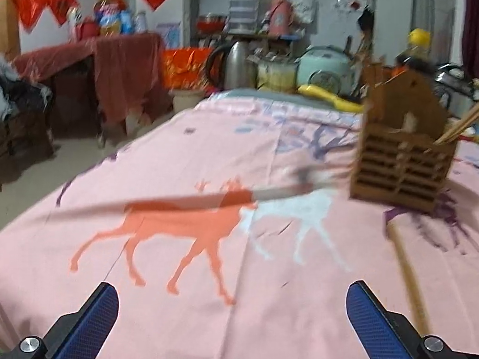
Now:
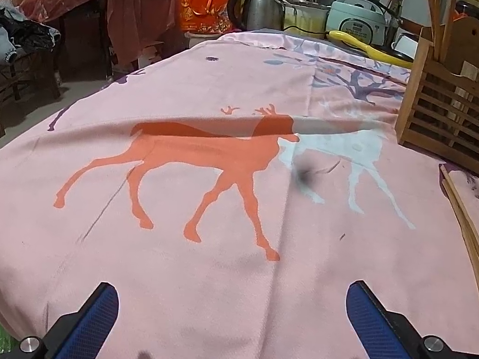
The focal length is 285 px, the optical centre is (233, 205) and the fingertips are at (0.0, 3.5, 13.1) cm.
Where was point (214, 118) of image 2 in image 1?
[188, 196]
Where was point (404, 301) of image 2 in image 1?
[334, 329]
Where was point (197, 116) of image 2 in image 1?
[175, 194]
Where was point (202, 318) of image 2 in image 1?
[180, 344]
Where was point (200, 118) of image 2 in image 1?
[177, 197]
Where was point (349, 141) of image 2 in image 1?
[301, 202]
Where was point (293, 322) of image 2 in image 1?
[243, 345]
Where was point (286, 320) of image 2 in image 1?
[238, 344]
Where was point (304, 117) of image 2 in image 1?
[263, 186]
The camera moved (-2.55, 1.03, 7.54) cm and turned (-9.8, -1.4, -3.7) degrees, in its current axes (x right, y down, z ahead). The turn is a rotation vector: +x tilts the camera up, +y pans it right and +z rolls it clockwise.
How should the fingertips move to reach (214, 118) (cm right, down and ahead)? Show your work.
Same point in image 1: (188, 196)
Lens distortion: too large to triangulate
Depth ≈ 27.4 cm
Right of the camera ≈ -1.9 cm
Down from the camera ≈ -8.6 cm
Offset = (right, down, depth) - fingertips = (-1.9, -8.6, 27.4) - (0.0, 3.5, 13.1) = (-1.9, -12.1, 14.3) cm
Is that point where the fingertips would close? no
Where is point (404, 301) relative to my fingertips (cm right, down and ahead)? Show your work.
Same point in image 1: (334, 329)
Lens distortion: too large to triangulate
Depth ≈ 15.4 cm
Right of the camera ≈ 11.1 cm
Down from the camera ≈ 6.3 cm
Offset = (right, down, depth) - fingertips = (11.1, 6.3, 15.4) - (0.0, 3.5, 13.1) = (11.1, 2.8, 2.3) cm
Is that point where the fingertips would close? no
